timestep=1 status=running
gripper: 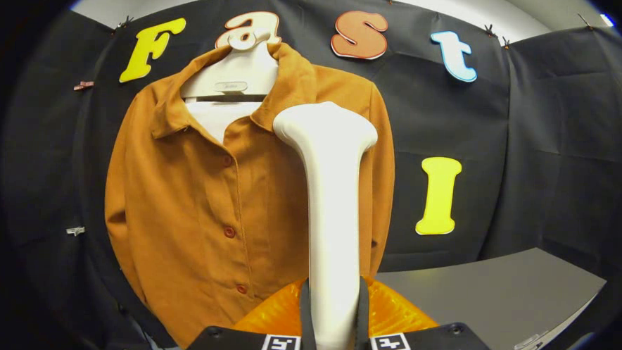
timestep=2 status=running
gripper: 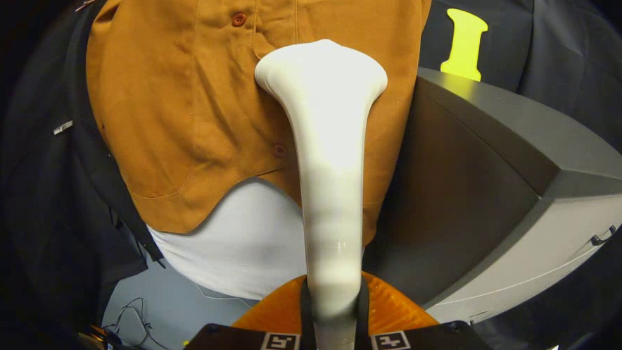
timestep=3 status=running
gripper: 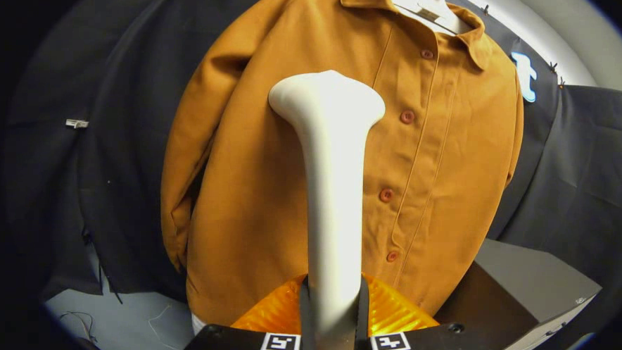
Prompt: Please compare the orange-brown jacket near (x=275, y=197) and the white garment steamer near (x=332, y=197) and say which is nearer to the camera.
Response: white garment steamer

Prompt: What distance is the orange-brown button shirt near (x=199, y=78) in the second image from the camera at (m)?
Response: 0.188

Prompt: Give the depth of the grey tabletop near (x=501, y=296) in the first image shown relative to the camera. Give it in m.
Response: 0.236

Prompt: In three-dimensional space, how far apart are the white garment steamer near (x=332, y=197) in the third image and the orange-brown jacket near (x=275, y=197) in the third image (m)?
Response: 0.111

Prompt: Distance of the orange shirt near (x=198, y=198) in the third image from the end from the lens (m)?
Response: 0.268

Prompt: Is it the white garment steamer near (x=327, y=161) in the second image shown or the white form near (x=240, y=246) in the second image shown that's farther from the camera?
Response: white form

